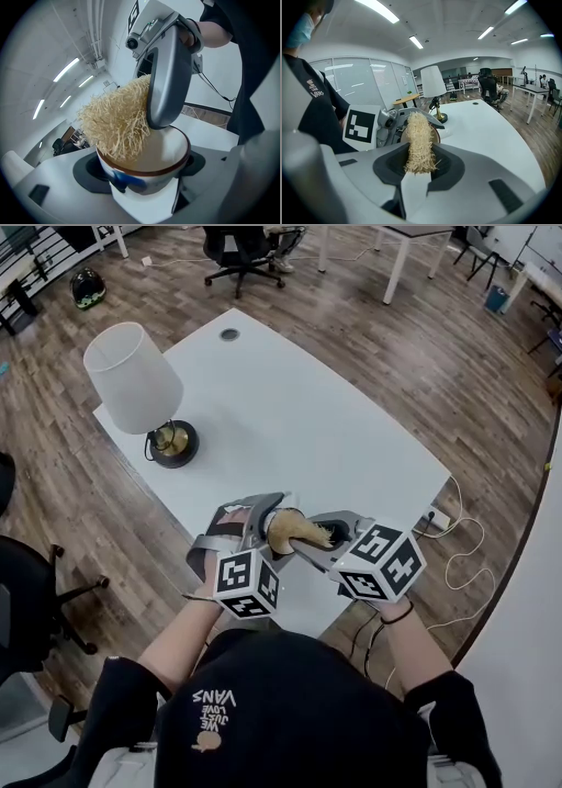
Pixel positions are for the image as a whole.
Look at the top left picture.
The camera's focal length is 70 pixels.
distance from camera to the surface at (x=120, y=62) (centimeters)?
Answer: 229.4 cm.
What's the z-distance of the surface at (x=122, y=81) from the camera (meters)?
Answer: 3.879 m.
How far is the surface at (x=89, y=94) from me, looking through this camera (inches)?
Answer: 180.4 in.
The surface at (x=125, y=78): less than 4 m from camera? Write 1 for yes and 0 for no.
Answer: 1
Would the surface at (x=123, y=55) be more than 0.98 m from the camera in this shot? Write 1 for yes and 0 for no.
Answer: 1
